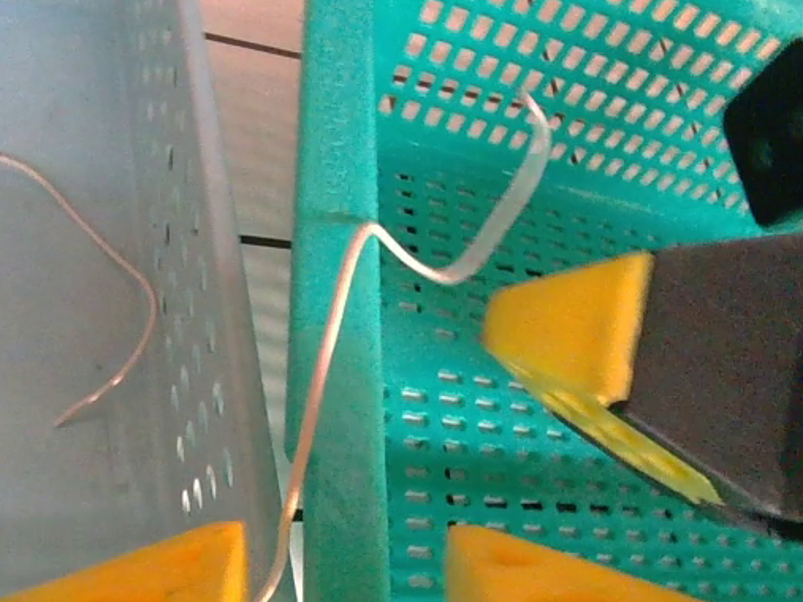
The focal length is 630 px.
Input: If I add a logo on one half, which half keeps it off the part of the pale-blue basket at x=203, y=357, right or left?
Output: right
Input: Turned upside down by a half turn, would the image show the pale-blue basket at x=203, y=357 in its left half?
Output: no
